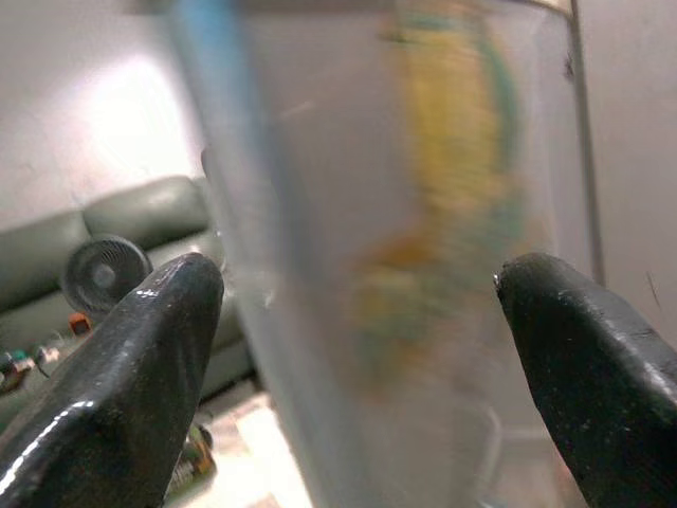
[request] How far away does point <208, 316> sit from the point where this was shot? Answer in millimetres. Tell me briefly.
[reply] The z-distance from the camera to point <208, 316> is 87 millimetres.
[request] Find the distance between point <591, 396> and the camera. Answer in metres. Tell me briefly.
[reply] In camera coordinates, point <591, 396> has a depth of 0.066 metres.
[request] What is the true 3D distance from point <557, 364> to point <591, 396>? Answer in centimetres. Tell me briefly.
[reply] The 3D distance between point <557, 364> and point <591, 396> comes to 1.0 centimetres.
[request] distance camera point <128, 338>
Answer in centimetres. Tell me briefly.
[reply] Relative to the camera, point <128, 338> sits at a depth of 6.3 centimetres.
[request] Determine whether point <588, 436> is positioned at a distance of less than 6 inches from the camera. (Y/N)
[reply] Y.
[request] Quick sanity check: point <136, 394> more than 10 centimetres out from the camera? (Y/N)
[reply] N.
